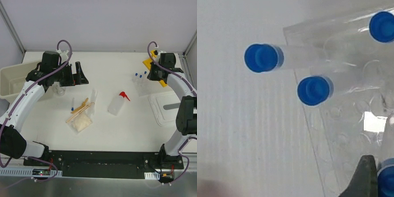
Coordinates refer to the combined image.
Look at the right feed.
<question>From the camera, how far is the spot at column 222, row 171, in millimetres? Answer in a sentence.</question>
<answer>The depth of the spot at column 222, row 171 is 297 millimetres.</answer>
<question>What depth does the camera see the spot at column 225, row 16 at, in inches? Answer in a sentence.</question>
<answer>Looking through the camera, the spot at column 225, row 16 is about 11.3 inches away.</answer>
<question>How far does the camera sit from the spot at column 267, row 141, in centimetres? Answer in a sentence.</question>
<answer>The spot at column 267, row 141 lies at roughly 28.1 centimetres from the camera.</answer>
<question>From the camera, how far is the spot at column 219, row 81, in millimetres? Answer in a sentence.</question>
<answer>The distance from the camera to the spot at column 219, row 81 is 292 millimetres.</answer>
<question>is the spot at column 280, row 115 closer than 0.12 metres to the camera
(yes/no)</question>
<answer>no</answer>
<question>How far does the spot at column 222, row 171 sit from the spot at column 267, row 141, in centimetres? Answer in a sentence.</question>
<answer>The vector from the spot at column 267, row 141 to the spot at column 222, row 171 has a length of 4.2 centimetres.</answer>
